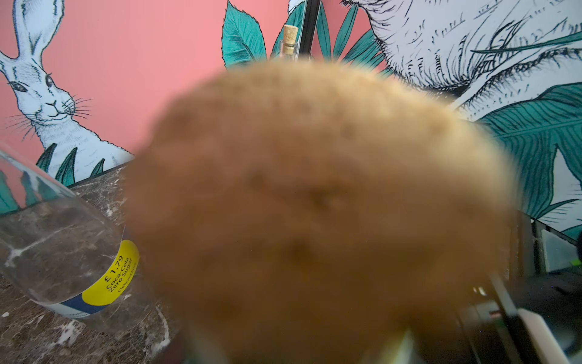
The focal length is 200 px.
depth from camera for pixel x=512, y=60

42.5 centimeters.

For this image, determine the depth of pixel x=406, y=24.

51.8 centimeters.

Along the viewing direction, how far away is the yellow label at x=116, y=274?

19.8 centimeters.

Depth check: is pixel x=404, y=80 in front of pixel x=85, y=246 from the camera's point of view? True or false?

False.

What distance is pixel x=115, y=88 from the camera at?

39.5 centimeters.

What distance is pixel x=68, y=244 from the camera at?

16.1 centimeters.

